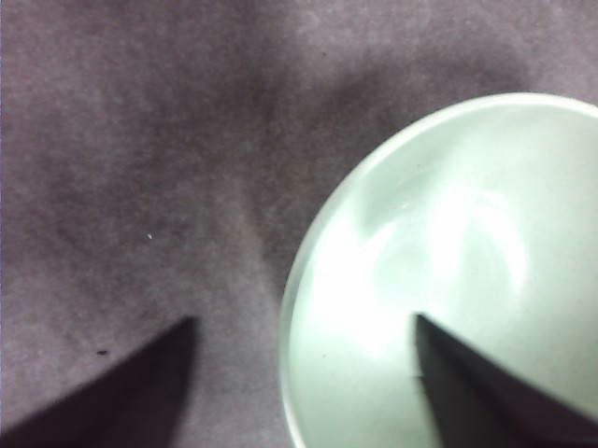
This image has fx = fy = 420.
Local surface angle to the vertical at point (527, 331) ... 60 degrees
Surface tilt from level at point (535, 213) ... 47 degrees
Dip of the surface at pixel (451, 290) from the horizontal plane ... 3 degrees
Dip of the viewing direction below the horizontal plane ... 80 degrees
